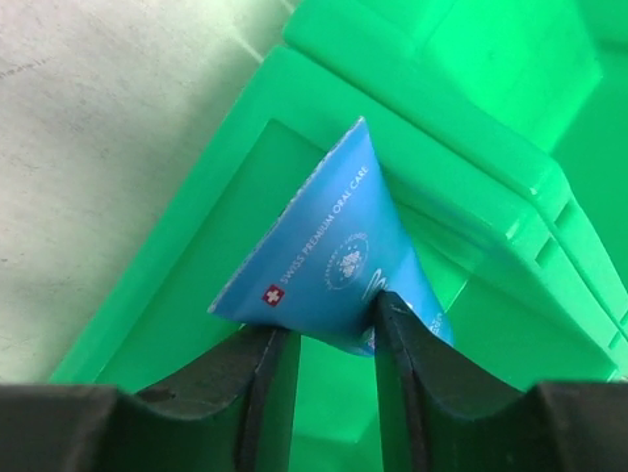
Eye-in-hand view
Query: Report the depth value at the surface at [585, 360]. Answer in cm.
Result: Looking through the camera, the surface at [585, 360] is about 19.3 centimeters away.
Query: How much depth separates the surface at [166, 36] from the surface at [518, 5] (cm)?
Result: Compared with the surface at [166, 36], the surface at [518, 5] is farther from the lens by 6.2 centimeters.
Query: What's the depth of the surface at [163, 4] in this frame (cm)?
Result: Looking through the camera, the surface at [163, 4] is about 12.2 centimeters away.
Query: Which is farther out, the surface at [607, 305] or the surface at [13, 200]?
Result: In terms of distance to the camera, between the surface at [607, 305] and the surface at [13, 200] the larger belongs to the surface at [607, 305].
